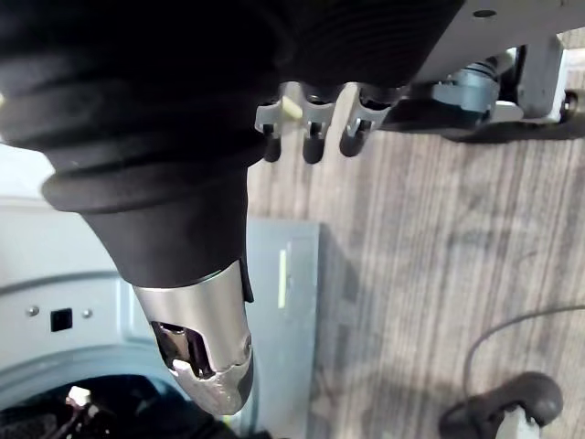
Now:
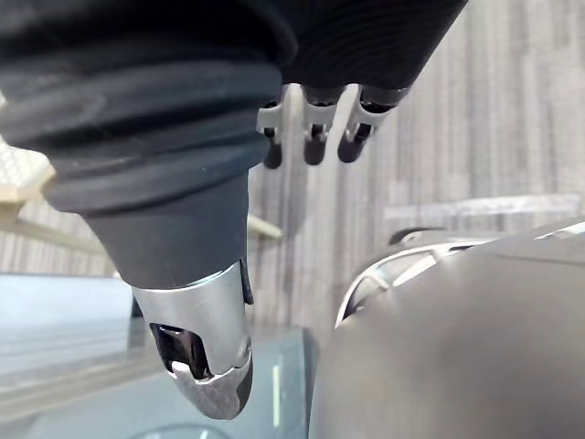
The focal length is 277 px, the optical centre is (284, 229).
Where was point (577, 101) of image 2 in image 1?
out of view
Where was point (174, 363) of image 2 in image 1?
on the gripper
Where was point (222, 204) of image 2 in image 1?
on the gripper
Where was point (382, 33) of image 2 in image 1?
on the gripper
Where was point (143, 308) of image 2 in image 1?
on the gripper
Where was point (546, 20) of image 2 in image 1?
out of view
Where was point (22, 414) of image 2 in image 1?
out of view
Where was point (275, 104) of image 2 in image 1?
on the gripper
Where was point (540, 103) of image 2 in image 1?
out of view
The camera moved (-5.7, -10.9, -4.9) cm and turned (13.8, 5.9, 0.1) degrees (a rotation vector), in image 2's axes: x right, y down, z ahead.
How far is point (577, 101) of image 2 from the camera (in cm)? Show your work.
In image 1: out of view, so can't triangulate
Depth by eye ≈ 47.2 cm
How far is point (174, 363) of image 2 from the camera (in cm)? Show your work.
In image 1: it moves with the camera, so can't triangulate
Depth by eye ≈ 8.3 cm
